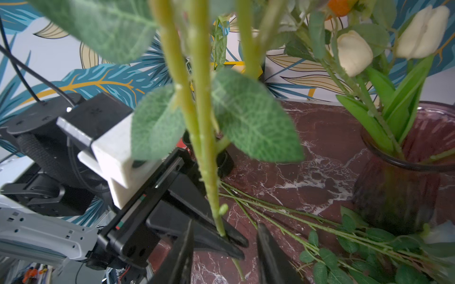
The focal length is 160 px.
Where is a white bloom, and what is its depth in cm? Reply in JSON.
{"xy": [354, 49], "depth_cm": 17.2}
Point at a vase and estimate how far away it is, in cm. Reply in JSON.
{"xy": [397, 185], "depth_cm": 22.4}
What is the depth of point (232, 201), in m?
0.484
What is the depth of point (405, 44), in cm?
16.6
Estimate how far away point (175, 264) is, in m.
0.065
